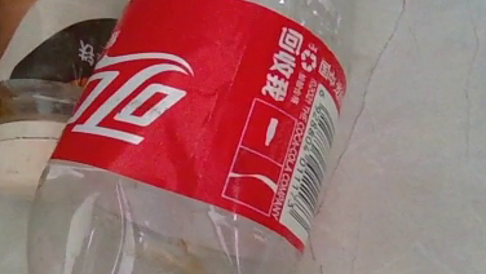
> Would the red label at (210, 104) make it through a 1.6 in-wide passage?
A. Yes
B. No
B
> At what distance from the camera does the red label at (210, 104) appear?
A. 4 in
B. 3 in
A
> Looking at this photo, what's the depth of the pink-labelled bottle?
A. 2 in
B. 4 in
B
